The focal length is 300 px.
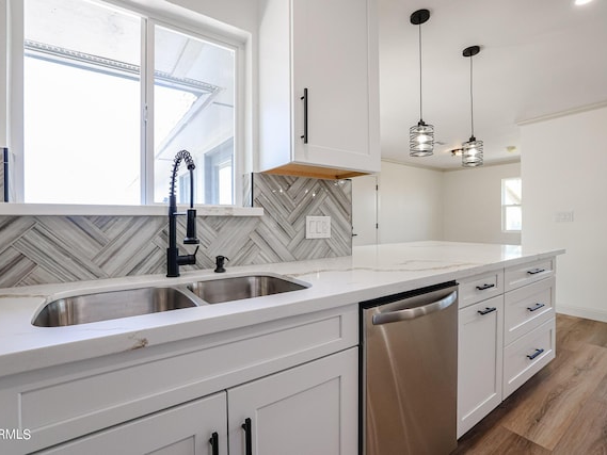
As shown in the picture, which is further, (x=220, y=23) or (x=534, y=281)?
(x=534, y=281)

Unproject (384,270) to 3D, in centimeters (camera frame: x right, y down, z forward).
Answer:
(36, 19, 133)

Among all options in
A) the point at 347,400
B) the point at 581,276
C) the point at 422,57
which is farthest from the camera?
the point at 581,276

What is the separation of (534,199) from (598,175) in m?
0.63

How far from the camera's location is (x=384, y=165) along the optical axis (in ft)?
20.8

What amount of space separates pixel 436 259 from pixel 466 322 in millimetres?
384

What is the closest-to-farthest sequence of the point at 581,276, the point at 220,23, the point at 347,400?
1. the point at 347,400
2. the point at 220,23
3. the point at 581,276

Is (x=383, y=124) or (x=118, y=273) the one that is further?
(x=383, y=124)

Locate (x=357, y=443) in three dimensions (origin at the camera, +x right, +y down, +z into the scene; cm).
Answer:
(18, 73, 101)

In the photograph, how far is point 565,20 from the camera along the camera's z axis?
2.04m

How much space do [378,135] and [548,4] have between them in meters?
1.50

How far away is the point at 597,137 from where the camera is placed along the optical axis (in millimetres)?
3366

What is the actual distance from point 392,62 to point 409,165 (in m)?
4.55

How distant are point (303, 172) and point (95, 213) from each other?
0.94 metres

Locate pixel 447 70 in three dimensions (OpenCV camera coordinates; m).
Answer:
(1.28, -1.40, 2.70)

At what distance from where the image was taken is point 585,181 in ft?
11.3

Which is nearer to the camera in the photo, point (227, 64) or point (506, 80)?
point (227, 64)

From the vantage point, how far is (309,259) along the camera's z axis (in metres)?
1.68

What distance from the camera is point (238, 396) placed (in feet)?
2.42

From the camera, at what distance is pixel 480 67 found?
2658mm

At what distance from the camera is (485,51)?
240 cm

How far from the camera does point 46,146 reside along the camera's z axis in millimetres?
1166

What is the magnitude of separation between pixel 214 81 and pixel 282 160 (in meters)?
0.66
